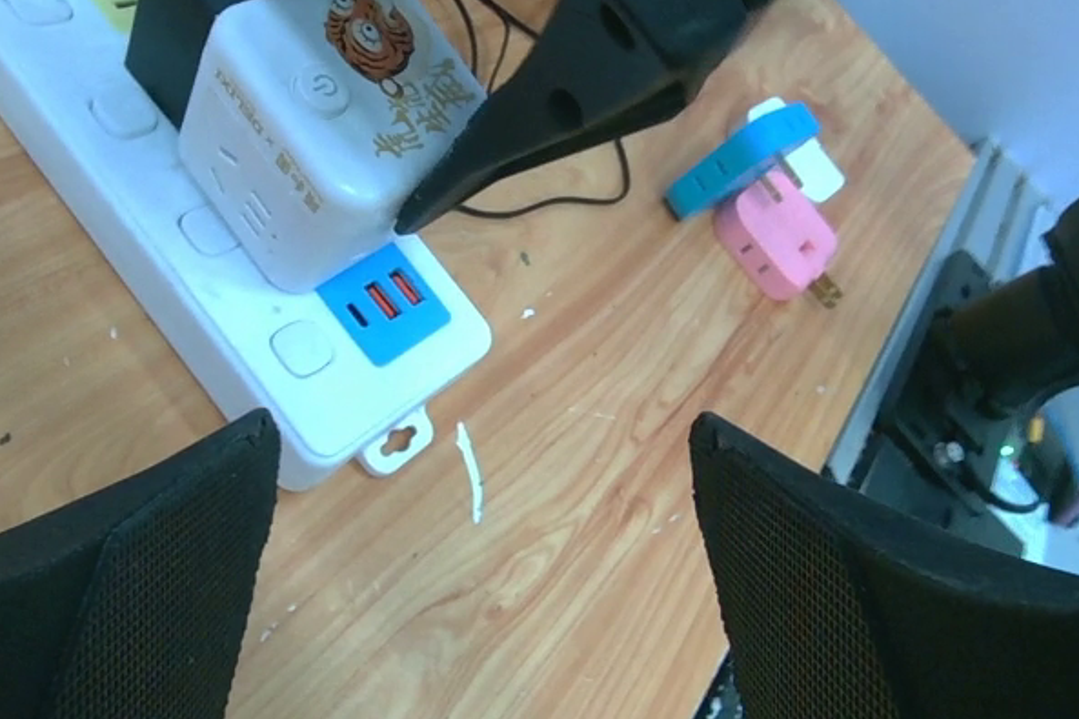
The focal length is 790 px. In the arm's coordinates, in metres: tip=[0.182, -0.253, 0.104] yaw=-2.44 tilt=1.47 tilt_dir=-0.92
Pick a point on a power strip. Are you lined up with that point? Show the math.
Power strip: at (273, 355)
Where the gripper would land if it went straight down: (321, 558)
Offset right in the picture: about -0.029 m
Offset up in the picture: about 0.042 m
Picture right, in the arm's axes = (cos(yaw), sin(yaw)) = (cos(-2.44), sin(-2.44)) = (-0.764, -0.645)
Picture up, in the arm's axes = (-sin(yaw), cos(yaw)) = (0.645, -0.764)
Move = offset right * picture right + offset up * picture up = -0.029 * (-0.764, -0.645) + 0.042 * (0.645, -0.764) = (0.049, -0.013) m
Goal = tip + move = (0.182, -0.253) + (0.049, -0.013) = (0.231, -0.266) m
Length of the move = sqrt(0.049^2 + (-0.013)^2) = 0.051 m
Lined up (within 0.02 m)? 0.051 >= 0.02, so no
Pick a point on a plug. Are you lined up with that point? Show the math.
Plug: at (777, 235)
Where the gripper would land if it went straight down: (321, 558)
Offset right in the picture: about 0.202 m
Offset up in the picture: about 0.187 m
Picture right, in the arm's axes = (cos(yaw), sin(yaw)) = (cos(-2.44), sin(-2.44)) = (-0.764, -0.645)
Picture up, in the arm's axes = (-sin(yaw), cos(yaw)) = (0.645, -0.764)
Move = offset right * picture right + offset up * picture up = 0.202 * (-0.764, -0.645) + 0.187 * (0.645, -0.764) = (-0.034, -0.273) m
Goal = tip + move = (0.182, -0.253) + (-0.034, -0.273) = (0.148, -0.526) m
Length of the move = sqrt((-0.034)^2 + (-0.273)^2) = 0.275 m
Lined up (within 0.02 m)? 0.275 >= 0.02, so no
